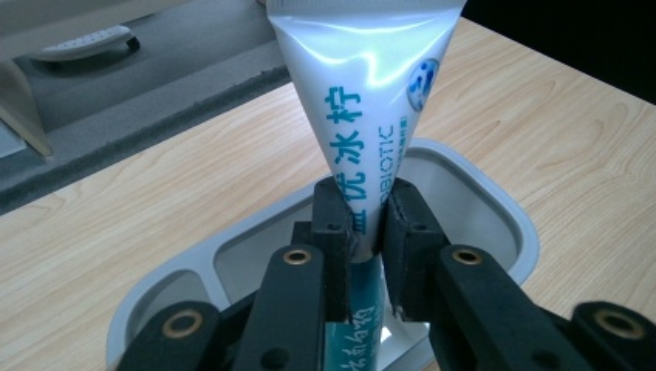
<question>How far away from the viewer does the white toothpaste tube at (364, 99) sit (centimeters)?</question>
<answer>About 7.4 cm</answer>
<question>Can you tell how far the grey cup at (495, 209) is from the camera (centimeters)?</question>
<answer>About 13.6 cm</answer>
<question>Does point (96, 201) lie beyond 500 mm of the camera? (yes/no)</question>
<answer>No</answer>
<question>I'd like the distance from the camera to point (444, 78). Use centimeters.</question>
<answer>About 36.7 cm</answer>
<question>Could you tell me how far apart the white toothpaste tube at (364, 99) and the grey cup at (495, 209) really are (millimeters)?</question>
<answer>About 91 mm</answer>
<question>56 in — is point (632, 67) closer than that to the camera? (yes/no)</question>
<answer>Yes</answer>
